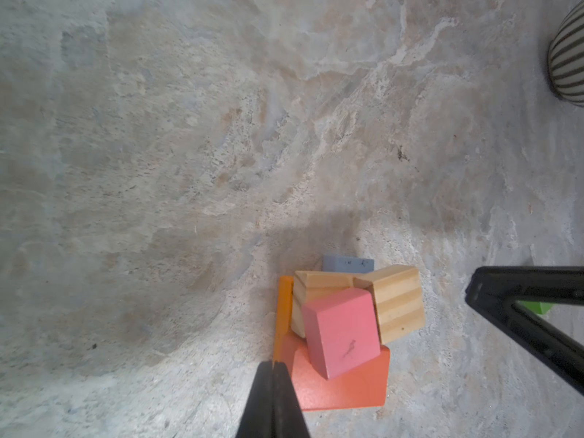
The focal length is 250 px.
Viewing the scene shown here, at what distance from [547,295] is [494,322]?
0.022 meters

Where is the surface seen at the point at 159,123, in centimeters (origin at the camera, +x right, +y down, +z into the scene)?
(-6.8, -4.5, 12.1)

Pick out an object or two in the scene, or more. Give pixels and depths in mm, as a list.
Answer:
- blue block (347, 264): 148 mm
- tan block (398, 303): 125 mm
- flat red-orange block (347, 387): 126 mm
- pink block (341, 333): 110 mm

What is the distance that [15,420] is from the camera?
3.42 inches

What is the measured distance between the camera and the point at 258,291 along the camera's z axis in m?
0.138

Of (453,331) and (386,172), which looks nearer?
(386,172)

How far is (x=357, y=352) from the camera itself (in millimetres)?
113

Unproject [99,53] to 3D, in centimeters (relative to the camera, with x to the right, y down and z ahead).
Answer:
(-9.1, -7.3, 11.1)

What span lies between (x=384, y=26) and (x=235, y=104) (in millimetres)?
134

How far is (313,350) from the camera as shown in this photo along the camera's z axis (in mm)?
112

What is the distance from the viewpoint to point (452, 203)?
21.9 cm

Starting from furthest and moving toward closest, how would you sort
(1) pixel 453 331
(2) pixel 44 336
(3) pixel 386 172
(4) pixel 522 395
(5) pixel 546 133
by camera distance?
(5) pixel 546 133 → (4) pixel 522 395 → (1) pixel 453 331 → (3) pixel 386 172 → (2) pixel 44 336

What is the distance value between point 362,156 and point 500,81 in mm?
183

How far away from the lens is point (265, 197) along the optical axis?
144 mm

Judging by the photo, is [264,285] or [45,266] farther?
[264,285]

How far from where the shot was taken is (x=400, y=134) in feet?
0.644

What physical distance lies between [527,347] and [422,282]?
0.278 ft

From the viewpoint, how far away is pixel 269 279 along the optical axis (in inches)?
5.58
